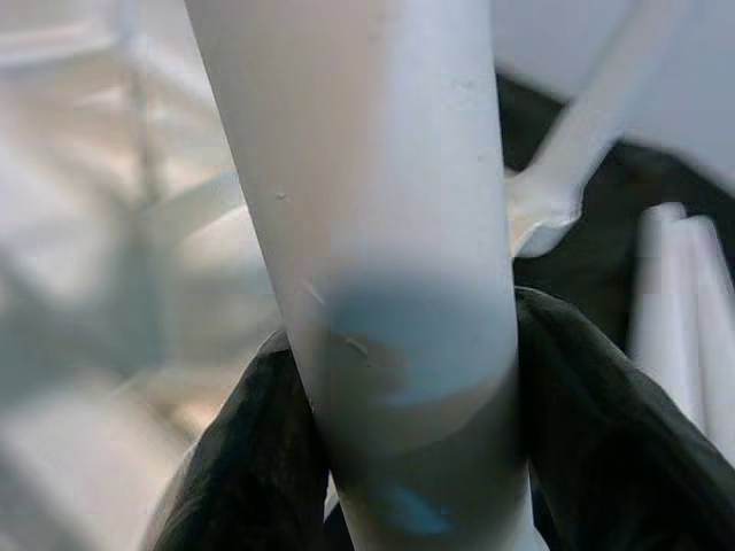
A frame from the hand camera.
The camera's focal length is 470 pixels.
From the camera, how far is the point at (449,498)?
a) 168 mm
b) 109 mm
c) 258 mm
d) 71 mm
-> d
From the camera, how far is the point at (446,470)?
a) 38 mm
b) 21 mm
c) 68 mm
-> c
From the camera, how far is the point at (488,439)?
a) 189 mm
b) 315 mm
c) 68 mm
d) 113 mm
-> c
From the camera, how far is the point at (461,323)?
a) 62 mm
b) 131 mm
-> a
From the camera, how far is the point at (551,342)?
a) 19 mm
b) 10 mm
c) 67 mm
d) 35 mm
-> c
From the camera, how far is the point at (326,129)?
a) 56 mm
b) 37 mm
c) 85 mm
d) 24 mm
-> a
